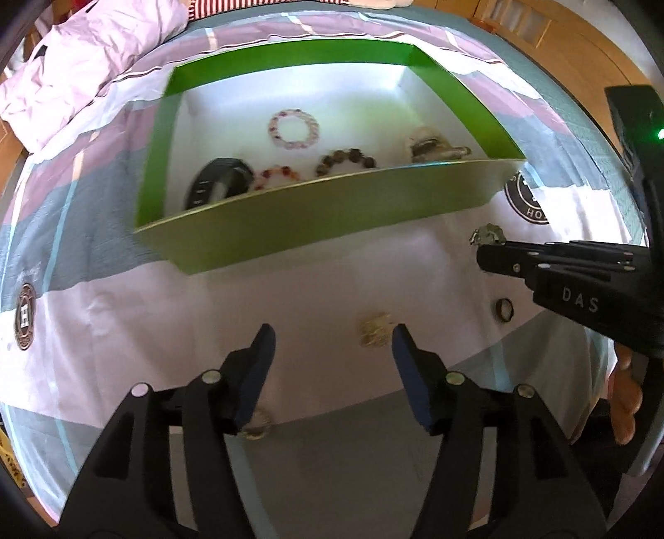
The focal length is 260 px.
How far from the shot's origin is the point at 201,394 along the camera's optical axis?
0.207 ft

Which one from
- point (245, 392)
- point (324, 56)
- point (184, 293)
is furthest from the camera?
point (324, 56)

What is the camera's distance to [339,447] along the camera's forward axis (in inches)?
5.30

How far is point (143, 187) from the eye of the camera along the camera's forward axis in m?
0.11

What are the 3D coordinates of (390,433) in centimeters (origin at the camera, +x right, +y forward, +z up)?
(3.9, 14.0, -11.3)

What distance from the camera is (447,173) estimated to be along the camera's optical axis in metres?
0.14

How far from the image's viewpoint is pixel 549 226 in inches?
7.66

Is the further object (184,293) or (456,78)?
(456,78)

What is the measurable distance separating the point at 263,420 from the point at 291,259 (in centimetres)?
11.2

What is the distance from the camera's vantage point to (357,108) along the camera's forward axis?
0.25 metres

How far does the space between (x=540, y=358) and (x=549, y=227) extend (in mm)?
135

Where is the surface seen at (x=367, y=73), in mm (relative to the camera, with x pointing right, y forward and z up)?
(44, 245, 232)

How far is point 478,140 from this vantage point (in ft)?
0.64

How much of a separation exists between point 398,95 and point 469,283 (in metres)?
0.25

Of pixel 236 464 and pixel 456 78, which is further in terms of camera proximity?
pixel 456 78

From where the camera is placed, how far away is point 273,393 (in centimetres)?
14.5

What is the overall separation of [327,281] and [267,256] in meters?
0.05

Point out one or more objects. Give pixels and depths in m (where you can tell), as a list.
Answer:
- crumpled pink quilt (83, 62)
- dark ring (504, 309)
- pale bracelet (259, 430)
- green box (315, 216): 0.149 m
- black band (219, 182)
